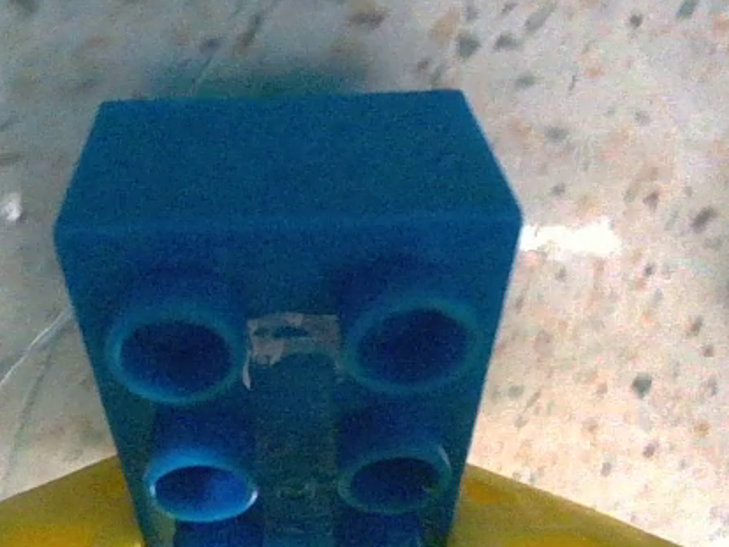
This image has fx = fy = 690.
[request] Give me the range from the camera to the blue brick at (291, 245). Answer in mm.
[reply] ~49 mm
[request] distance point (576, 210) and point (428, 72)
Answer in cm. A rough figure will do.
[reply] ~3 cm
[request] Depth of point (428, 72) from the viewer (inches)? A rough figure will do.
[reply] ~3 in
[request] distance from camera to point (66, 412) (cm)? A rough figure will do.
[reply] ~9 cm
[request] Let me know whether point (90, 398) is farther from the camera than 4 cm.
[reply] yes
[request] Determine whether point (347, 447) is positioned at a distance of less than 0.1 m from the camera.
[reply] yes
